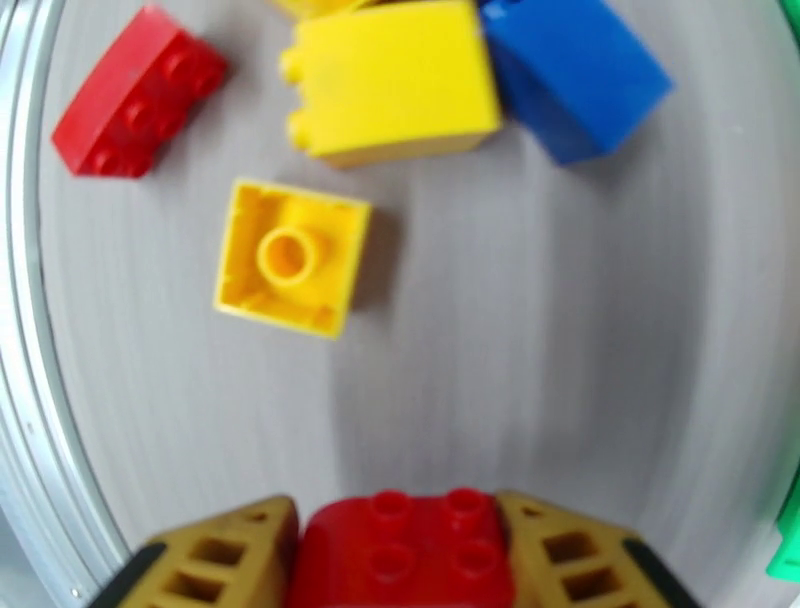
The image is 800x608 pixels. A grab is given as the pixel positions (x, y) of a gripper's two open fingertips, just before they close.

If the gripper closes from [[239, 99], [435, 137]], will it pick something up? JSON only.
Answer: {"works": false, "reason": "misses"}

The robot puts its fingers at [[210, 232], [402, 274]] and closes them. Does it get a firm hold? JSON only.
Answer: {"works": true}

